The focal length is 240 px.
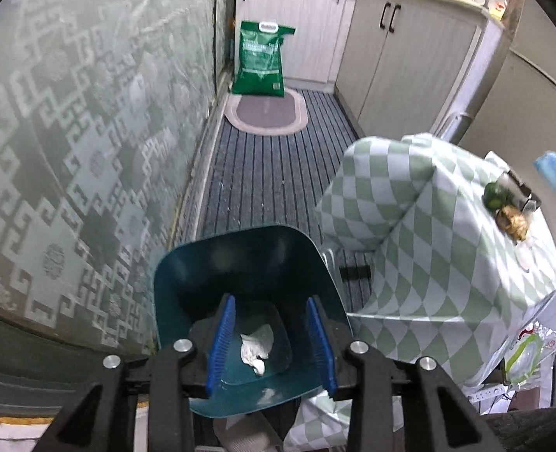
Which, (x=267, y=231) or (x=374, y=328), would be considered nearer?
(x=374, y=328)

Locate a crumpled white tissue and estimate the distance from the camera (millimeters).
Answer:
(256, 347), 469 millimeters

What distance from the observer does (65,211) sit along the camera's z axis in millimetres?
143

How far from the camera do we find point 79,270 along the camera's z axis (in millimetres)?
162

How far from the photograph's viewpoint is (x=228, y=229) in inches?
25.79

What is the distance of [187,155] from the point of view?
1.786 feet

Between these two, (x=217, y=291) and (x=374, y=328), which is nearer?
(x=374, y=328)

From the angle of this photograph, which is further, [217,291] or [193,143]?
[193,143]

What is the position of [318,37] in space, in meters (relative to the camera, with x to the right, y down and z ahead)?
(0.228, -1.004, 0.966)

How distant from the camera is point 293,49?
1032 mm

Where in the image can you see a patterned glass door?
[75,157]

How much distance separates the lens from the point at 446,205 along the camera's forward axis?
177 mm

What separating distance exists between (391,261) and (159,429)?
0.984ft

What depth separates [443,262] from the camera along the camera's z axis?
0.18m

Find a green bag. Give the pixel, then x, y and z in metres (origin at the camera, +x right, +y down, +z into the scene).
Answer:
[261,58], at (-0.073, -0.838, 0.980)

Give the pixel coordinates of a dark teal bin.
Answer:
(247,269)

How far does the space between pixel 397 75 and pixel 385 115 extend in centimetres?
16.4

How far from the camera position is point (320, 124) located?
102.6 centimetres

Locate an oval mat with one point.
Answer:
(266, 111)

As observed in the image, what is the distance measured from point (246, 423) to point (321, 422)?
23.9 cm

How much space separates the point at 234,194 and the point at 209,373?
2.246 feet

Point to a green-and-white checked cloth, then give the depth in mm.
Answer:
(427, 234), 207 mm

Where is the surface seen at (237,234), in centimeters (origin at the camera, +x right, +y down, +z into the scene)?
(-5.3, 1.1, 31.6)
